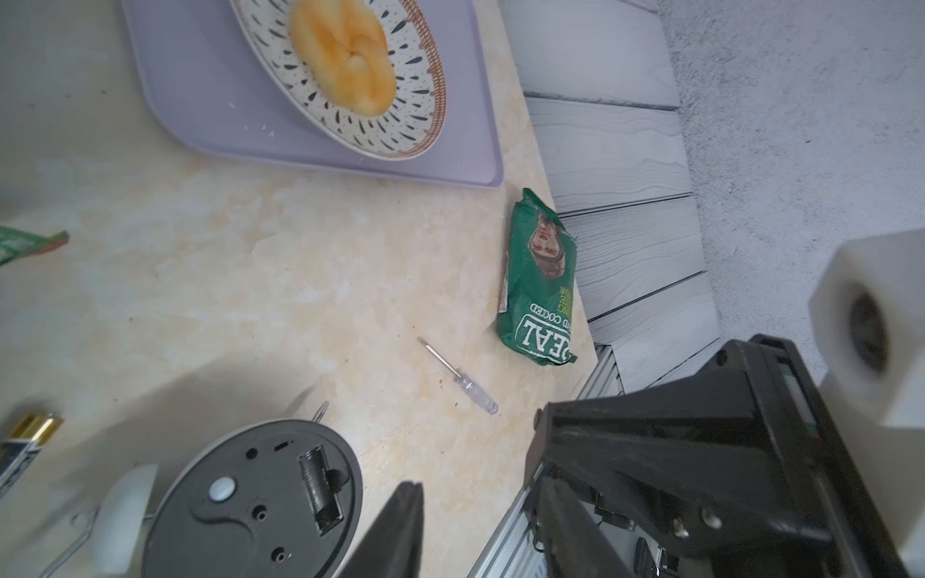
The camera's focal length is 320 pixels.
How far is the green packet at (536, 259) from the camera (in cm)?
45.7
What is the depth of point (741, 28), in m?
0.45
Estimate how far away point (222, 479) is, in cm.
18.3
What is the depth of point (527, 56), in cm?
55.0
